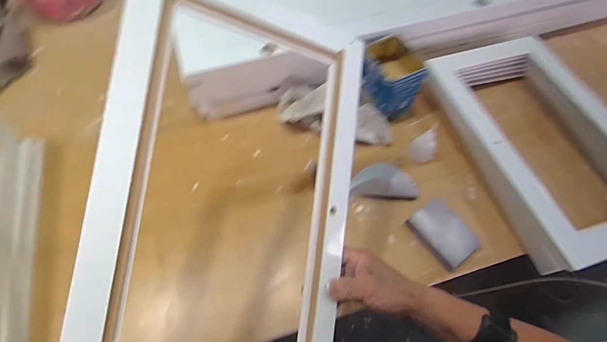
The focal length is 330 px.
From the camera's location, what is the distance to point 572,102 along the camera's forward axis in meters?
0.605

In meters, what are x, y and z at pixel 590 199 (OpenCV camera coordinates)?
(0.553, 0.055, 0.627)

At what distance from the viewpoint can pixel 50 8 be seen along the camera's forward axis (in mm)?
750

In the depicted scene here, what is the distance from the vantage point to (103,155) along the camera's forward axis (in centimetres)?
26.4

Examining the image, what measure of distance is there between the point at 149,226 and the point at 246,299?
195 millimetres

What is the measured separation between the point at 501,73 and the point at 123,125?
76.3 cm

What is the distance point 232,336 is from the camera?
0.444m

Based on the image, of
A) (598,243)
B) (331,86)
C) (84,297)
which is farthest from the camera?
(598,243)

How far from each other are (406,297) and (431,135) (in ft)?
0.998

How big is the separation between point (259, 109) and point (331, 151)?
33.2 cm

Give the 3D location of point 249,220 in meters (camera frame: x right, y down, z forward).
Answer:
(-0.090, 0.083, 0.547)

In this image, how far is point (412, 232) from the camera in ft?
1.724

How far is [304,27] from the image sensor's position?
1066 millimetres

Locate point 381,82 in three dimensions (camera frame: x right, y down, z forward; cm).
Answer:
(14.0, -15.8, 58.3)

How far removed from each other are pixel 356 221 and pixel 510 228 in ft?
0.838

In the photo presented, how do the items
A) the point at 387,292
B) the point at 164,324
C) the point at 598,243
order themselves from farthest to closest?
the point at 598,243 > the point at 164,324 > the point at 387,292

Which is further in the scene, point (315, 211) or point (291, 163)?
point (291, 163)

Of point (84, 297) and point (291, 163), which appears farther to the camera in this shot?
point (291, 163)

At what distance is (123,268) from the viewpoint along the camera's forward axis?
26.9cm

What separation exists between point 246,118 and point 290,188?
18.6 cm

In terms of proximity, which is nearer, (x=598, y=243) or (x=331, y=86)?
(x=331, y=86)

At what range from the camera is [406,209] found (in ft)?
1.834

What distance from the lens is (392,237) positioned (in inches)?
21.03
